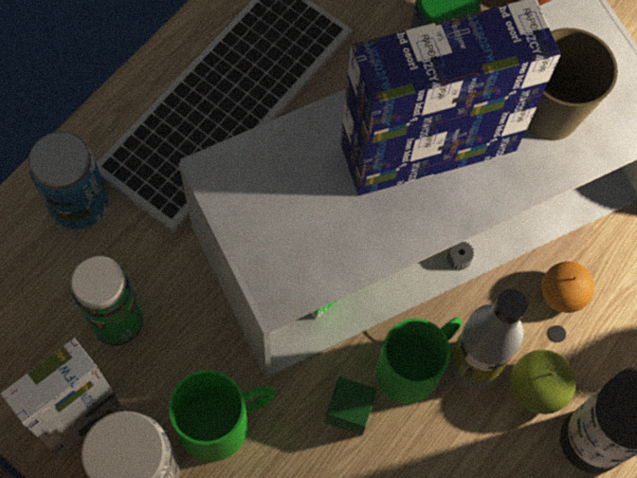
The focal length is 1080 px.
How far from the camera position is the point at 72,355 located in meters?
1.062

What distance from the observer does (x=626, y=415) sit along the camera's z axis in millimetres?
1028

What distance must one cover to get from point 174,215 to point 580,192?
50.0 centimetres

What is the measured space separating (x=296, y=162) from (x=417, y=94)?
0.225 meters

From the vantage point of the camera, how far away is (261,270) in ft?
3.588

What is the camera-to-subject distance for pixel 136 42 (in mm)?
2108

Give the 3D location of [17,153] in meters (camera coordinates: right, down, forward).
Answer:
(-0.561, -0.160, 2.014)

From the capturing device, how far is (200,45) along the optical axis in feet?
4.588

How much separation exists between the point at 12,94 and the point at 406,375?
1150 mm

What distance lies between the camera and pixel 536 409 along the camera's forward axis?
119.5 centimetres

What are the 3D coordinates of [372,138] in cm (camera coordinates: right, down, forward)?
(5.0, -9.3, 100.5)

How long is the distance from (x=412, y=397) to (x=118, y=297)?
1.129 ft

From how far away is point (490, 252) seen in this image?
1299 mm

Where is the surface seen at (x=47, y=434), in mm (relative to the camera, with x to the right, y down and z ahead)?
(-280, 202, 1116)

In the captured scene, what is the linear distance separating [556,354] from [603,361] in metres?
0.088

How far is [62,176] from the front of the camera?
1.186 m

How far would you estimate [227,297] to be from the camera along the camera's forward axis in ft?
4.160
